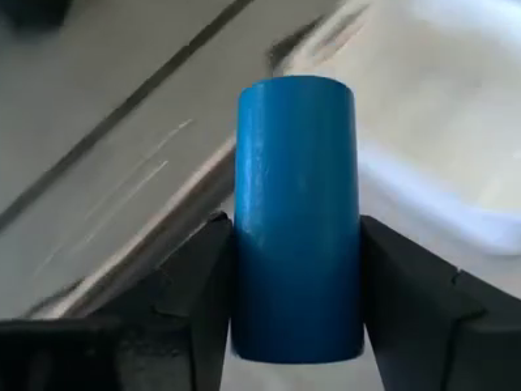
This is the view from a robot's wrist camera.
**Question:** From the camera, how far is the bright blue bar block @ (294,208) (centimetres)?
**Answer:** 9.1 centimetres

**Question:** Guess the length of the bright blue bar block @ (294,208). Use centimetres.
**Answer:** 6.2 centimetres

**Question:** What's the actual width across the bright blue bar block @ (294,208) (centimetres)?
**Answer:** 2.9 centimetres

